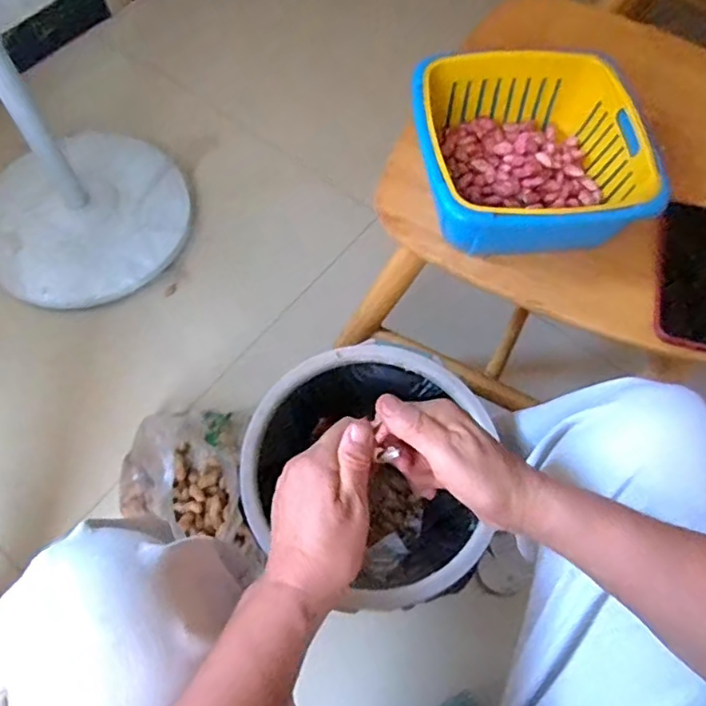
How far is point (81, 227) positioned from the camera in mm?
993

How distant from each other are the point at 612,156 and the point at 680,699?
0.44 meters

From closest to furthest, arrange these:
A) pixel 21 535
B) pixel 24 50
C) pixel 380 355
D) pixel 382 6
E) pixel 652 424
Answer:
1. pixel 652 424
2. pixel 380 355
3. pixel 21 535
4. pixel 24 50
5. pixel 382 6

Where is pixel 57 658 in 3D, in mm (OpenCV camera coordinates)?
(-165, 170, 322)

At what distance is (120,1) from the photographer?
4.394 ft

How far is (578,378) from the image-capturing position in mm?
881

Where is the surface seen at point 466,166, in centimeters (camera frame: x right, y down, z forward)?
(10.9, -17.8, 55.2)

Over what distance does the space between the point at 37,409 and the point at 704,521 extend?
89.2 cm

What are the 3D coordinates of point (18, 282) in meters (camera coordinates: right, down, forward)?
(-0.562, -0.119, 0.972)

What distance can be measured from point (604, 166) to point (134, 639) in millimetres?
546

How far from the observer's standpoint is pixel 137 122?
117.3cm

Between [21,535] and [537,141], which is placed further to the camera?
[21,535]

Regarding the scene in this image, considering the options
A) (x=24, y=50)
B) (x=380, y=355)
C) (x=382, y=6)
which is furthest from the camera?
(x=382, y=6)

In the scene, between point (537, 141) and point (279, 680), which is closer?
point (279, 680)

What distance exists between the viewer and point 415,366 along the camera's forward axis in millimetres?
636

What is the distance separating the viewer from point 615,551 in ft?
1.11

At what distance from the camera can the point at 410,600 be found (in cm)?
53.3

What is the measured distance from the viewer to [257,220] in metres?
1.11

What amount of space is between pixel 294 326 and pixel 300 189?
37.8cm

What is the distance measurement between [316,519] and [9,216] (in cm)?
95.1

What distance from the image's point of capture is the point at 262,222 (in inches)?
43.70

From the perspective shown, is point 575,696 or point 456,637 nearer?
point 575,696

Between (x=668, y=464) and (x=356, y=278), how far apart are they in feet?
1.87
